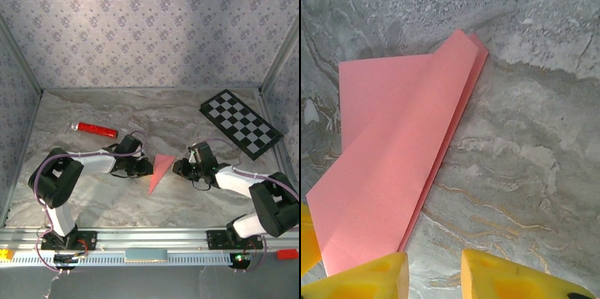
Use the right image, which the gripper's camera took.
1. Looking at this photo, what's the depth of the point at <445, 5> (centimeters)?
12.1 centimetres.
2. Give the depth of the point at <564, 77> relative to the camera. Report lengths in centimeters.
9.5 centimetres.
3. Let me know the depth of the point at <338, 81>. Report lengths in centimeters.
17.3 centimetres.
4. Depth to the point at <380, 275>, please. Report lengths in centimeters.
7.1 centimetres.
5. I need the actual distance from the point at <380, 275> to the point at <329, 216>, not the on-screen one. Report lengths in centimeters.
9.0 centimetres.
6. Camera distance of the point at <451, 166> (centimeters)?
12.5 centimetres.
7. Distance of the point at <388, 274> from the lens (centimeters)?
7.2 centimetres.
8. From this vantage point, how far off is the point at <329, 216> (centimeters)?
14.8 centimetres.
